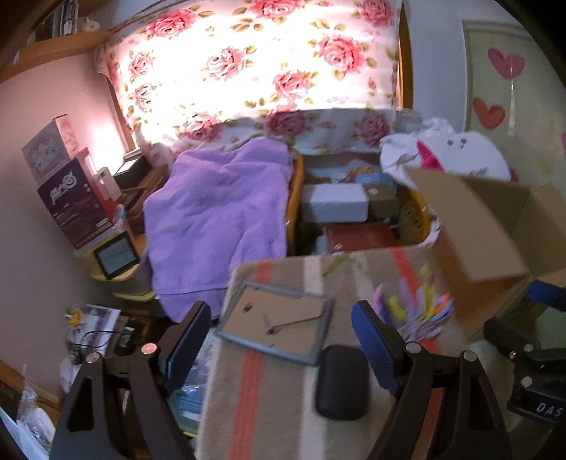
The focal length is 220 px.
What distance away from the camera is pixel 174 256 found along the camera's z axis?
0.690 metres

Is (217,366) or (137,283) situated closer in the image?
(217,366)

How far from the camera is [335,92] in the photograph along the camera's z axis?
0.738m

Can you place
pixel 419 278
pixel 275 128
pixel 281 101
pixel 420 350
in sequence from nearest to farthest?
pixel 420 350 < pixel 419 278 < pixel 281 101 < pixel 275 128

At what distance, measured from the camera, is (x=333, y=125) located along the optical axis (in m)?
0.843

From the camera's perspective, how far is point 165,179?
98.6 cm

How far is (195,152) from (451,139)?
3.405 feet

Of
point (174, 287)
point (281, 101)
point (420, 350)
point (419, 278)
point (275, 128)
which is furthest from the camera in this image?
point (275, 128)

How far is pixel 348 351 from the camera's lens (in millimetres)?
283

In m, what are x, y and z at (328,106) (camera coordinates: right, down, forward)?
(0.214, -0.598, 0.786)

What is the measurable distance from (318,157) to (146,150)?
0.896 metres

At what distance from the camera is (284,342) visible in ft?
1.057

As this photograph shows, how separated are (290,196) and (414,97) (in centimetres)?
82.2

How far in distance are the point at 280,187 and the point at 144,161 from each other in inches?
31.66

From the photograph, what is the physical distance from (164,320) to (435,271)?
893 millimetres

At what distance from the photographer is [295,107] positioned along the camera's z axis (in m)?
0.798

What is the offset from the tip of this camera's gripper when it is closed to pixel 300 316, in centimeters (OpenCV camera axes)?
(3.6, 8.5, 21.9)

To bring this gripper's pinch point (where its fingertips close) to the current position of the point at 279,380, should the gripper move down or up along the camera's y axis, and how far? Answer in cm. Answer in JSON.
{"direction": "down", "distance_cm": 17.0}

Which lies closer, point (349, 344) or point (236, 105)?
point (349, 344)

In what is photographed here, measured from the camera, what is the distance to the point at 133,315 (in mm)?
652

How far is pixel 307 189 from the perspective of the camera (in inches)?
32.62

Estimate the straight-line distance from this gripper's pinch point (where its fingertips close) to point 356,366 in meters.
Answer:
0.221

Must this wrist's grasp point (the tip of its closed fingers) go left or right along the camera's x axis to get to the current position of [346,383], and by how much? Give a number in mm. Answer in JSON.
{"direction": "right", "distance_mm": 93}

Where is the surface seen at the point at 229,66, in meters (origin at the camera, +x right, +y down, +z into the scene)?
(-0.210, -0.754, 0.670)

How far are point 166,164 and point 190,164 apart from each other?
364 millimetres

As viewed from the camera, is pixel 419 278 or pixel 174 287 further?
pixel 174 287

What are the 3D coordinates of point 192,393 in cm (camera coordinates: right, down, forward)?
(-32.2, 55.4, 62.4)
